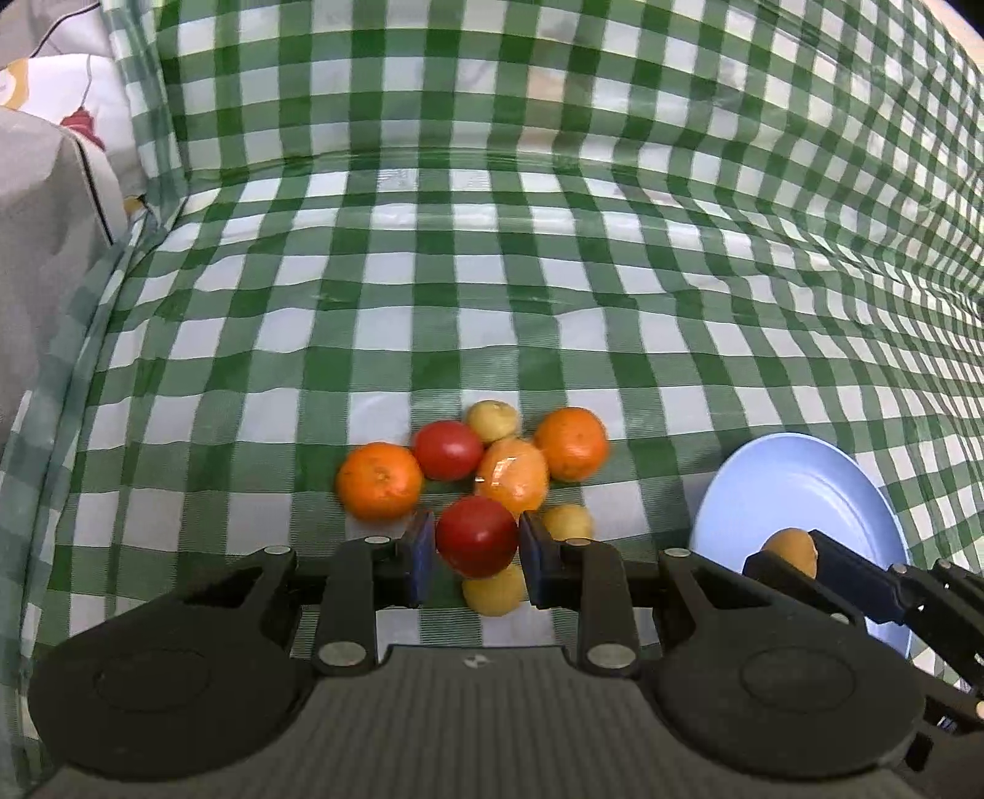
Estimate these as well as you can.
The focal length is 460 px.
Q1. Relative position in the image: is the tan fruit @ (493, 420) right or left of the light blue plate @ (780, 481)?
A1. left

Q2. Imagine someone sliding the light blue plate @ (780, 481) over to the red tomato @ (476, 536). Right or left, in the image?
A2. left

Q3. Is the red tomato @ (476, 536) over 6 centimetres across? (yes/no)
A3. no

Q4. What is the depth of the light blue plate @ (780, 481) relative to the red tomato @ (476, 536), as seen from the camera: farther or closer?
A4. farther

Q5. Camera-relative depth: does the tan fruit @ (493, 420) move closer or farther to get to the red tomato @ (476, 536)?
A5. closer

